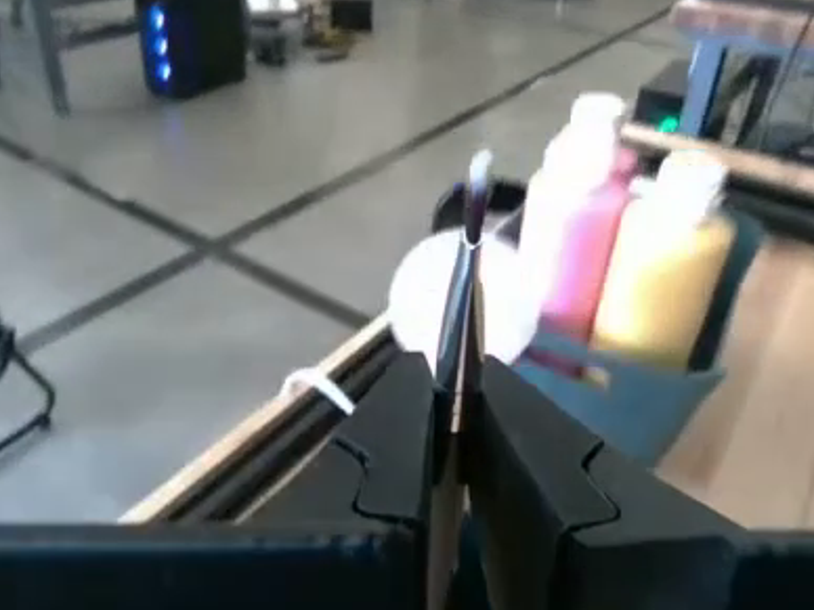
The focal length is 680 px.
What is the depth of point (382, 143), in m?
3.000
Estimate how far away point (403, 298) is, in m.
0.259
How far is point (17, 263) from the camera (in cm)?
208.9
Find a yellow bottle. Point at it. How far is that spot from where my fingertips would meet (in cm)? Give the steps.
Where the fingertips would meet: at (453, 398), depth ≈ 11.0 cm
Yellow bottle: at (672, 246), depth ≈ 30.6 cm
Ahead = object depth - fingertip depth = 30.6 - 11.0 = 19.6 cm
Right of the fingertips ≈ 11.7 cm
Down from the fingertips ≈ -3.4 cm
Total distance = √(ahead² + right² + down²) = √(19.6² + 11.7² + (-3.4)²) = 23.1 cm
